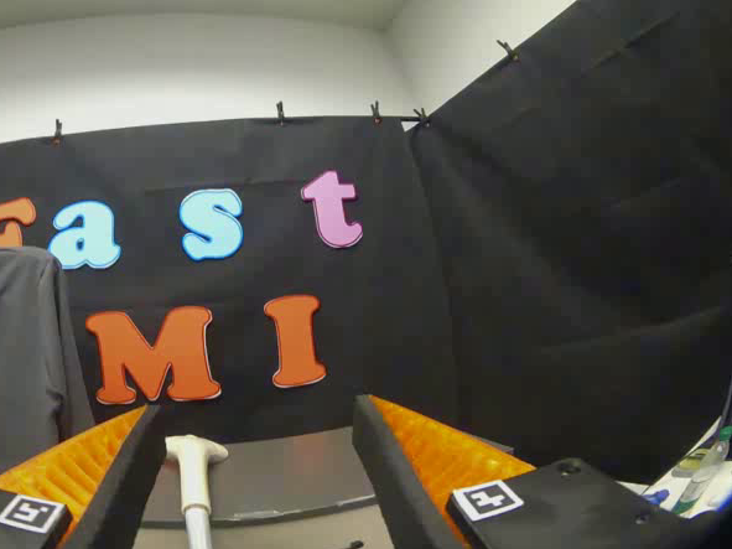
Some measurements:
Q: I'd like the distance from the camera to the point at (x=331, y=65).
A: 2.54 m
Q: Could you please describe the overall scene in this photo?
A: A gripper with orange-lined fingers faces a black cloth backdrop decorated with large colourful cut-out letters. A dark grey garment is at the left, and a white object with a handle and a wide head stands between the fingers. Part of a clear bottle can be seen at the right edge, and the wall above the cloth is white.
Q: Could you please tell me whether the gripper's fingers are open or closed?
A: Open
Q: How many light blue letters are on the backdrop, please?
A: Two
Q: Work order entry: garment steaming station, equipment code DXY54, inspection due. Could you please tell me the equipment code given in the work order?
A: DXY54
Q: What is the distance between the camera and the steamer seen at (x=196, y=486)?
A: 0.39 m
Q: Tell me how far into the scene the point at (x=68, y=87) sits, measured from the camera.
A: 1.70 m
